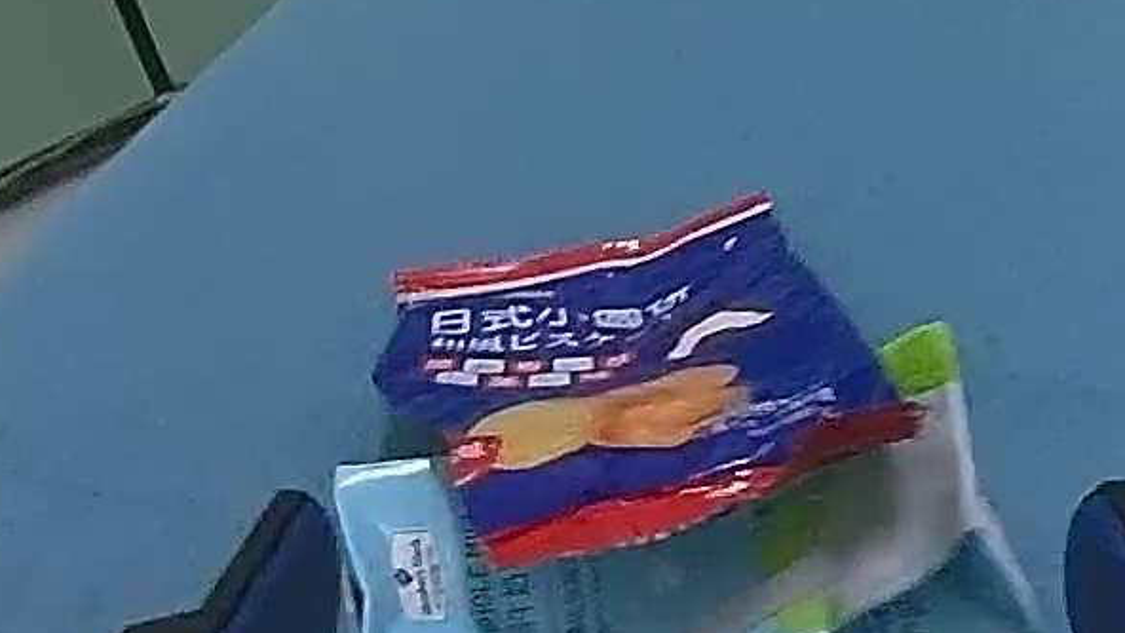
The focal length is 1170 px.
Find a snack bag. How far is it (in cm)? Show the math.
Location: (610, 390)
Edges: (417, 429), (860, 334)
Span in the image = sqrt((860 - 417)**2 + (429 - 334)**2) = 453 px
Physical span ~ 8.0 cm
Depth = focal length * physical span / span in the image = 1170 * 8.0 / 453 = 20.7 cm
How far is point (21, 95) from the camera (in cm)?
130.6
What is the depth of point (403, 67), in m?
0.386
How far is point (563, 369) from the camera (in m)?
0.217
